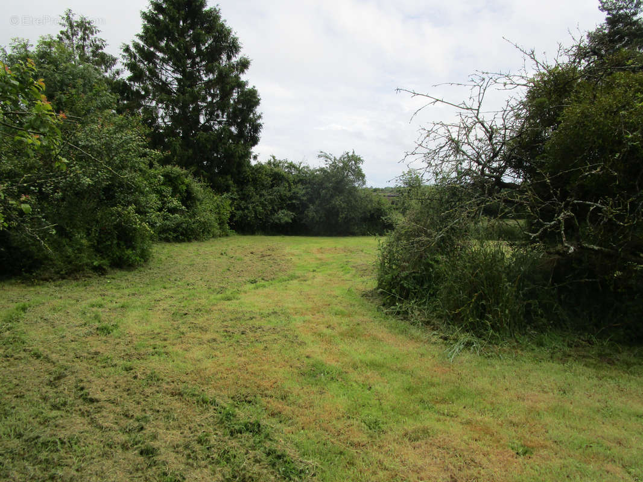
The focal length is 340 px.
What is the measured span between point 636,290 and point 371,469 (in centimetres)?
399

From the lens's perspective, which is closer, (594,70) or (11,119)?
(11,119)

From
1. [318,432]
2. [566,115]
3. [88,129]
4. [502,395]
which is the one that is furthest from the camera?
[88,129]

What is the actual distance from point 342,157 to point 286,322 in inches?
591

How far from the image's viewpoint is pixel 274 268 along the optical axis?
352 inches

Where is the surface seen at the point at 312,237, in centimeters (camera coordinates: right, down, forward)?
(-48, -21, 1880)

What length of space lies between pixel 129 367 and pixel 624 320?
551 centimetres

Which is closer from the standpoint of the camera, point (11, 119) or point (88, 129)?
point (11, 119)

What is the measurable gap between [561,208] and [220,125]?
17402 millimetres

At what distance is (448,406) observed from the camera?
278 centimetres

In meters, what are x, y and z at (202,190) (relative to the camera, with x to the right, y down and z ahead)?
(-5.21, -2.21, 15.07)

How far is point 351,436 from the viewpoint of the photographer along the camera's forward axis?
243cm

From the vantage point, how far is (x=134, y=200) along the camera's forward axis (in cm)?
812

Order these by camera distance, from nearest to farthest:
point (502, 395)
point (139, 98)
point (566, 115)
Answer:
point (502, 395), point (566, 115), point (139, 98)

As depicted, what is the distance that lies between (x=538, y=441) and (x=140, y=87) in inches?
808

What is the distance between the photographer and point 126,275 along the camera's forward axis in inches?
291

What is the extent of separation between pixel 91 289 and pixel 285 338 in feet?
14.0

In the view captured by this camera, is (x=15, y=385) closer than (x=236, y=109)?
Yes

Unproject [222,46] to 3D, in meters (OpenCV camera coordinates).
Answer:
(-5.26, -10.38, 18.30)

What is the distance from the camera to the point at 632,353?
12.3ft

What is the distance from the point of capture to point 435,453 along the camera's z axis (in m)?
2.26

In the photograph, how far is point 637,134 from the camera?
3455mm

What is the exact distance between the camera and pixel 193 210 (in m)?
14.0
